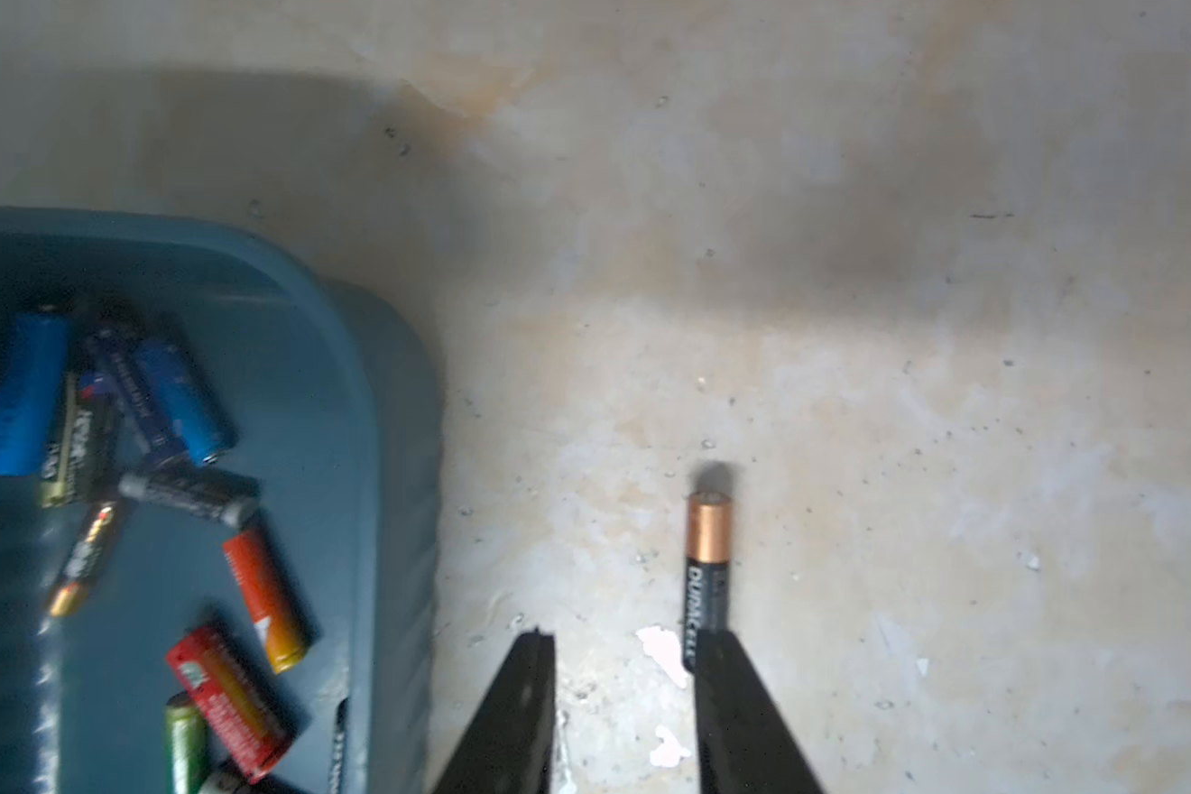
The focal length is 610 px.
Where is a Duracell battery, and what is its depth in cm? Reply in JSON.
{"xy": [708, 507], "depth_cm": 17.7}
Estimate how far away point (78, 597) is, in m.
0.205
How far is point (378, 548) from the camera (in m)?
0.131
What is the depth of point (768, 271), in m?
0.188
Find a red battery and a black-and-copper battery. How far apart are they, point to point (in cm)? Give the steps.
Red battery: pixel (239, 714), depth: about 19.2 cm
Black-and-copper battery: pixel (95, 541), depth: about 20.2 cm
Gap across the image: about 7.2 cm
Depth gap = 20.2 - 19.2 = 1.0 cm
Total distance = sqrt(gap across the image^2 + depth gap^2) = sqrt(7.2^2 + 1.0^2) = 7.3 cm
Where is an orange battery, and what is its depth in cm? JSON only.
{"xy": [245, 549], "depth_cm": 19.6}
